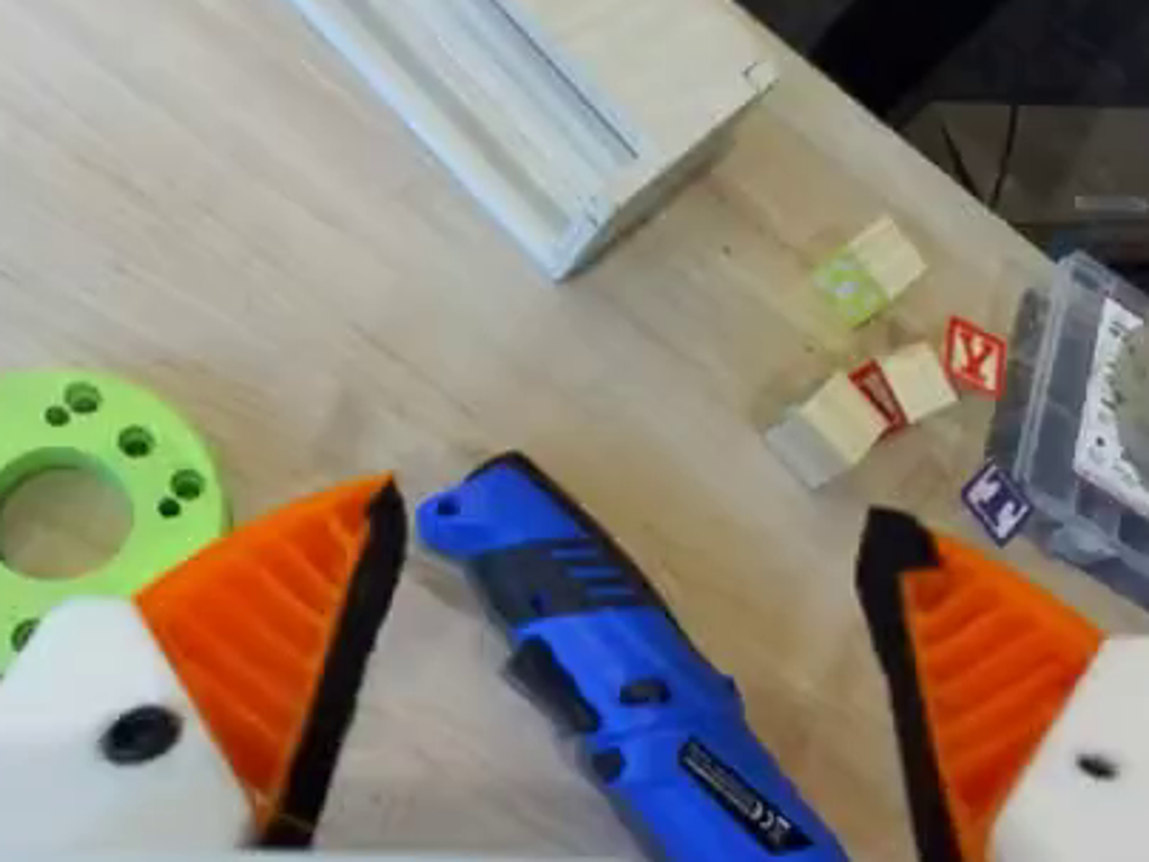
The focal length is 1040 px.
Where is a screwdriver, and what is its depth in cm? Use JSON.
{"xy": [641, 715], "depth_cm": 31.5}
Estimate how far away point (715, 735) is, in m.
0.319
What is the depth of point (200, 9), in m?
0.373
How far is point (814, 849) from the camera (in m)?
0.319
